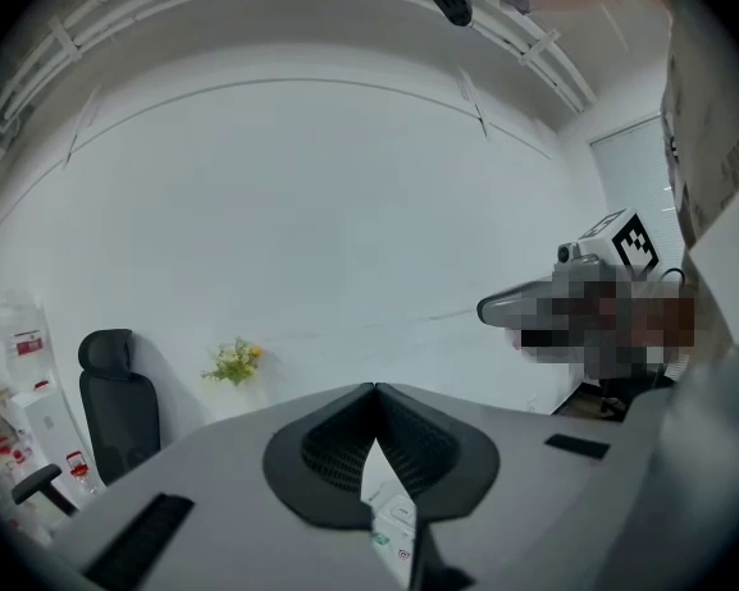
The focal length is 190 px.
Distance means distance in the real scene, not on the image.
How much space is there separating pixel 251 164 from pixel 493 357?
49.56 inches

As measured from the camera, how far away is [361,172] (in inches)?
23.87

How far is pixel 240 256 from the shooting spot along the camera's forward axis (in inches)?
20.86

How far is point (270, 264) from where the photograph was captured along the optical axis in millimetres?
556

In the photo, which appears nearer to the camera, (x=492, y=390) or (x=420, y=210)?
(x=420, y=210)

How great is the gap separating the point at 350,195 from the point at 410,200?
224 millimetres

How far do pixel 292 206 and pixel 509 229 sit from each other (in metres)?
0.966

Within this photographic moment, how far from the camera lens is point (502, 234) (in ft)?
2.571

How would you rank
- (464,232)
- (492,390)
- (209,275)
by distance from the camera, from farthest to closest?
(492,390) → (464,232) → (209,275)

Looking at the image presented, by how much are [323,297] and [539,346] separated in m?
0.551

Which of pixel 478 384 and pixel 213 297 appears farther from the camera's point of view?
pixel 478 384

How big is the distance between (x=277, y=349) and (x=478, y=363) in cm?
81.5

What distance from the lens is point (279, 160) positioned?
0.534 meters

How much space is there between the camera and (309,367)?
601 mm

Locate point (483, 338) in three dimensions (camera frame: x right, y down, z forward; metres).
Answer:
(0.505, 0.195, 0.772)

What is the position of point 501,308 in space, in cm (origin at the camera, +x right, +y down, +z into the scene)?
(11.9, 1.3, 15.4)

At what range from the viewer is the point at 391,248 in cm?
64.8

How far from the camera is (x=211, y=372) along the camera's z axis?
51.9 cm

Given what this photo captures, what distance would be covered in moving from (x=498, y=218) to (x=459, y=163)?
0.321 metres

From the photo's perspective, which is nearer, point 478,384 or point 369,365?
point 369,365

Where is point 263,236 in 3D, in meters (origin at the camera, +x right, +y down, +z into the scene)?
(-0.331, -0.183, 0.544)

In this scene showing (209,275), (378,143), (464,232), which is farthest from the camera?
(464,232)

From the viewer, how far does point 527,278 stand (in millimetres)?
840
